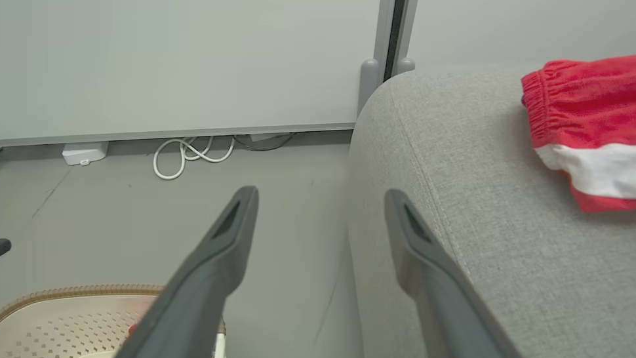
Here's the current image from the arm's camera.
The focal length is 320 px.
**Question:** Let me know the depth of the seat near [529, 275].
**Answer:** 184 millimetres

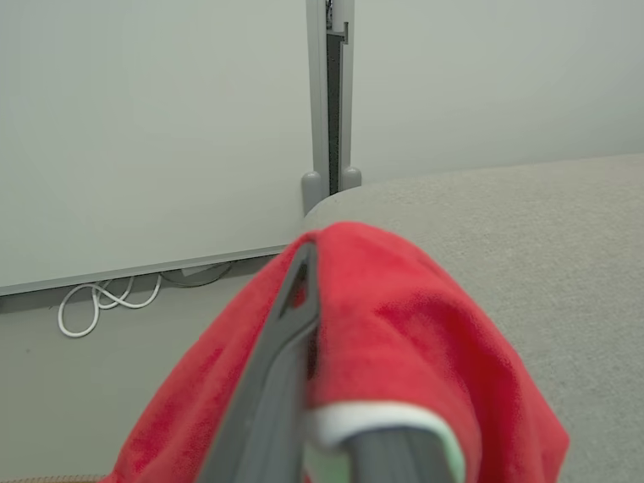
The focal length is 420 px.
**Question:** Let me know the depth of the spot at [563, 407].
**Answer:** 236 millimetres

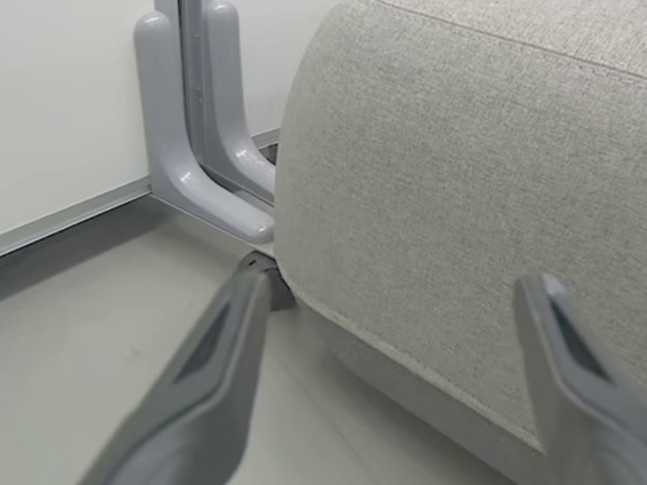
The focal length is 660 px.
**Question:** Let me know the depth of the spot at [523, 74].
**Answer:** 313 millimetres

